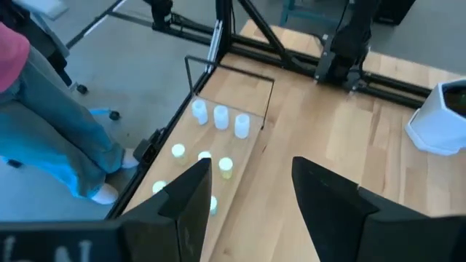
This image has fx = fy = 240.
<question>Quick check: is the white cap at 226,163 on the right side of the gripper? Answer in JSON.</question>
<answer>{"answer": false}</answer>
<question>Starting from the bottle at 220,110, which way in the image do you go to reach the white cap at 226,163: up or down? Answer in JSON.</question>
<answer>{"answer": "down"}</answer>
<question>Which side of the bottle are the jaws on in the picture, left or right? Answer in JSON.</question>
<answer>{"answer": "right"}</answer>
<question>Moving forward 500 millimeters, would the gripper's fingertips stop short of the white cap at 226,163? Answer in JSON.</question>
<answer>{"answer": false}</answer>
